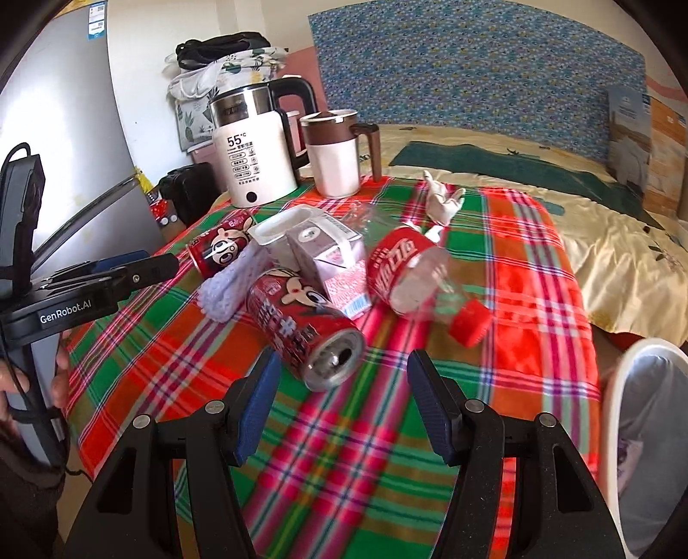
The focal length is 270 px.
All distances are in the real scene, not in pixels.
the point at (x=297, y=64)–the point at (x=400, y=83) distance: 67.9 cm
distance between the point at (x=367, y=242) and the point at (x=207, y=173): 114.2 cm
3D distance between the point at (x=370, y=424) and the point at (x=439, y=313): 8.5 cm
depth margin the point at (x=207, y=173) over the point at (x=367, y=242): 81.5 cm
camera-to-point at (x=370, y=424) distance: 14.6 cm
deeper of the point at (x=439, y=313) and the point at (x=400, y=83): the point at (x=400, y=83)
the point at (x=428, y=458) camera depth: 12.3 cm
